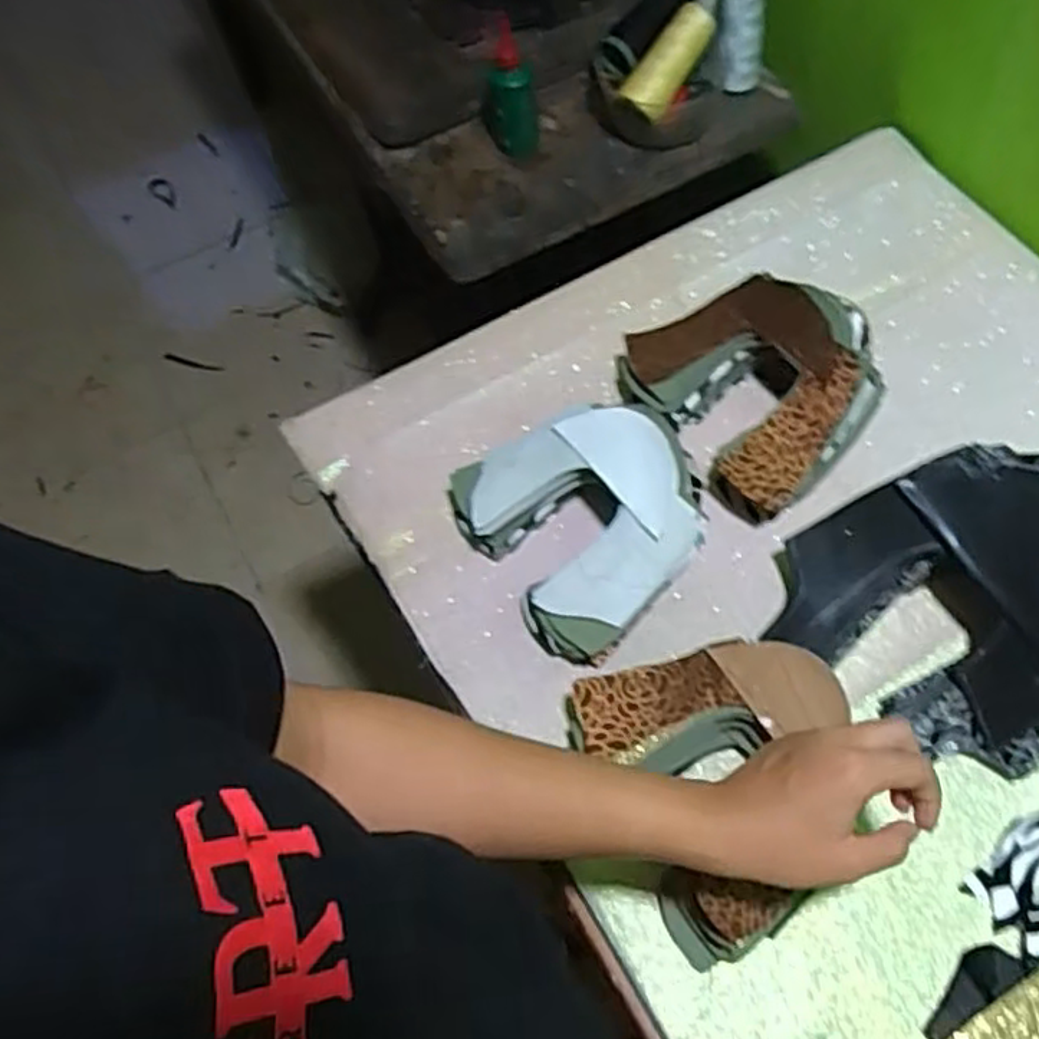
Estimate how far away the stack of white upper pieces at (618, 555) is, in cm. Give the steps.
Edge pixels: (488, 453), (618, 645)
Actual size: about 16.2 cm
Apparent size = sqrt((618 - 488)^2 + (645 - 453)^2) = 232 px
Focal length: about 890 px
Distance = focal length * actual size / apparent size = 890 * 16.2 / 232 = 62.1 cm
